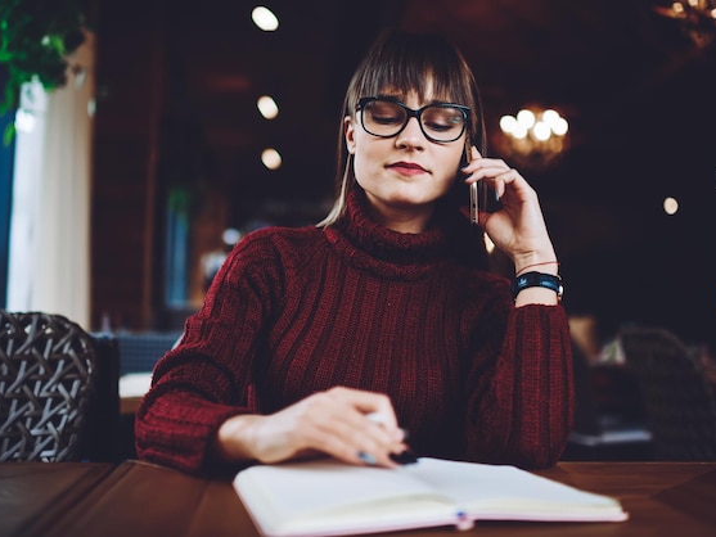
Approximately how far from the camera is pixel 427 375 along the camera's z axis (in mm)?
1168

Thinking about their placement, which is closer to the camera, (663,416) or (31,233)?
(663,416)

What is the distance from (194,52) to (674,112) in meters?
6.02

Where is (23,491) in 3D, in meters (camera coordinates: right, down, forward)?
(-0.40, 0.27, 0.75)

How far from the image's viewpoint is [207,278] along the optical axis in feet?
32.0

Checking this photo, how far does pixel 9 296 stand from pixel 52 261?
1.00 feet

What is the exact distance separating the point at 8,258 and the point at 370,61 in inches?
91.4

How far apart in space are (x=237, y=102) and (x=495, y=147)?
3678 mm

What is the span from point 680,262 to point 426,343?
9139mm

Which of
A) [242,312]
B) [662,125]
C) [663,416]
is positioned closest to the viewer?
[242,312]

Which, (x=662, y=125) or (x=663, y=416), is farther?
(x=662, y=125)

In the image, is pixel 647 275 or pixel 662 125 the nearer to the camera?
pixel 662 125

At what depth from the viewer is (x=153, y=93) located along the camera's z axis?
506 centimetres

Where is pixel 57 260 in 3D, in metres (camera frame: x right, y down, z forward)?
(-1.78, -0.05, 3.70)

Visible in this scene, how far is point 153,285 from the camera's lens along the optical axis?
225 inches

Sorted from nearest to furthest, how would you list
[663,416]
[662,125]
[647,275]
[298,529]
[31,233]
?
[298,529] < [663,416] < [31,233] < [662,125] < [647,275]

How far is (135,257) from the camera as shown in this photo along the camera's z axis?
4.90 m

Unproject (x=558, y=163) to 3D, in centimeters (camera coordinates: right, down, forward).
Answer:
(214, -112, 662)

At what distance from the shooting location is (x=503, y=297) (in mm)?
1283

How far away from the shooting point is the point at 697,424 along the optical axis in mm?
2396

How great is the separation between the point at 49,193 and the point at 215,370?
3.14 metres

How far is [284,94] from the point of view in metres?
8.05

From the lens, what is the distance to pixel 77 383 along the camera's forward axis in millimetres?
1238
